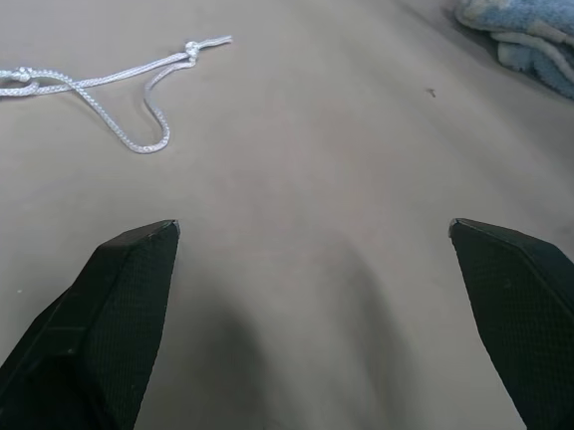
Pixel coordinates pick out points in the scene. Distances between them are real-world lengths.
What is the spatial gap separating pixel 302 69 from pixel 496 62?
0.153 meters

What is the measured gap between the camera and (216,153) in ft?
0.530

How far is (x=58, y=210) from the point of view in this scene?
128 mm

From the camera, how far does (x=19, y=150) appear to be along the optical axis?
0.458 ft

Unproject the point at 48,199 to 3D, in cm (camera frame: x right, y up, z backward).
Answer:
(-8.1, 0.5, -13.0)

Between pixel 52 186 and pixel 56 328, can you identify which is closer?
pixel 56 328

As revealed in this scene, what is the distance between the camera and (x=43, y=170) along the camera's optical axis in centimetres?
13.7

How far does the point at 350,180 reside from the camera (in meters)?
0.170

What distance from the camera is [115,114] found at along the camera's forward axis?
161mm

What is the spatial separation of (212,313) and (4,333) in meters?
0.056

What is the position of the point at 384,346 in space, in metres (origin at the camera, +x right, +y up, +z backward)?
(0.031, -0.043, -0.127)

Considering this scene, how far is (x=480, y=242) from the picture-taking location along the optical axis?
8.8 centimetres

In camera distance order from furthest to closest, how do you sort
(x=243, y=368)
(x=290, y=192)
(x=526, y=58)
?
1. (x=526, y=58)
2. (x=290, y=192)
3. (x=243, y=368)

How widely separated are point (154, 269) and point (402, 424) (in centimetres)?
8.4

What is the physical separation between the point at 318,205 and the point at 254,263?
0.038 metres

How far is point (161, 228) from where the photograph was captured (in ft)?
0.302

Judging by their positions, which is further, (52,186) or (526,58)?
(526,58)

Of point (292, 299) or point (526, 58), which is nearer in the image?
point (292, 299)

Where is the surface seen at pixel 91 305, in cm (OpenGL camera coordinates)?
(-3.2, -1.5, -6.2)

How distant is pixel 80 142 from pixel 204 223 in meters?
0.060

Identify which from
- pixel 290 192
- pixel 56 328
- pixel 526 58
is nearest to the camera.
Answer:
pixel 56 328

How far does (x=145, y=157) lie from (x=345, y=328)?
0.098 metres

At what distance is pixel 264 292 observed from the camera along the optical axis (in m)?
0.129
